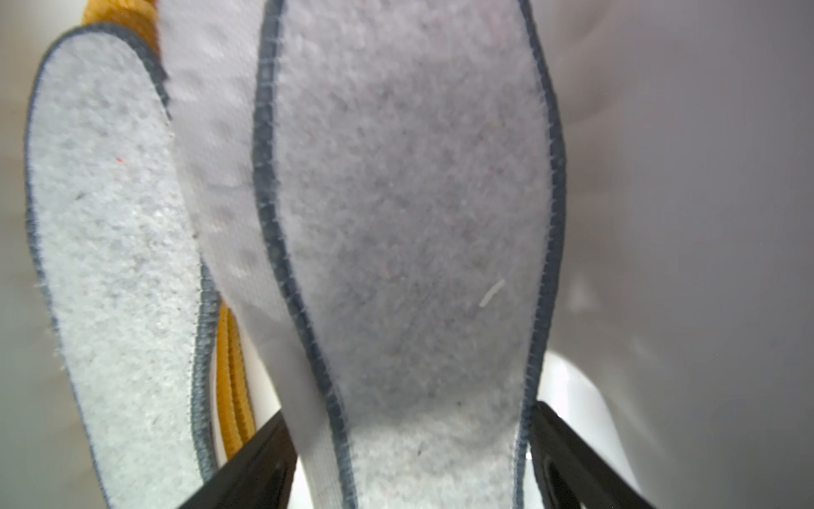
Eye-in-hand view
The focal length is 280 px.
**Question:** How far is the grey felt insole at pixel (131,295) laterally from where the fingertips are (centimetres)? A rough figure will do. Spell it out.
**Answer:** Ten centimetres to the left.

